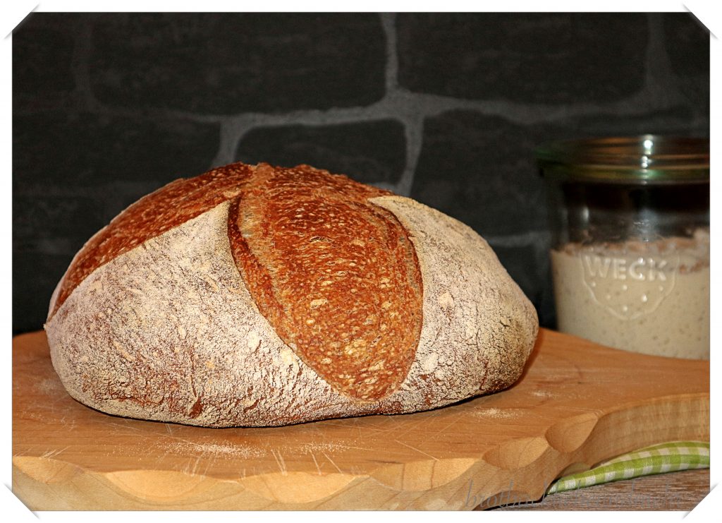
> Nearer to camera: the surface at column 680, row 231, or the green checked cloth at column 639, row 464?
The green checked cloth at column 639, row 464
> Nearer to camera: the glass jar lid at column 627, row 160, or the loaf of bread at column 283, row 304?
The loaf of bread
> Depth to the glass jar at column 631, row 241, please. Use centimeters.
77.3 cm
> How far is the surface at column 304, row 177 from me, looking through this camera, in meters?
0.675 m
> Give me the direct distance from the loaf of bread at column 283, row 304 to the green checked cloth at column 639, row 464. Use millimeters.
205 mm
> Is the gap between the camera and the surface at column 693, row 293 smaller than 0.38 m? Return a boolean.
False
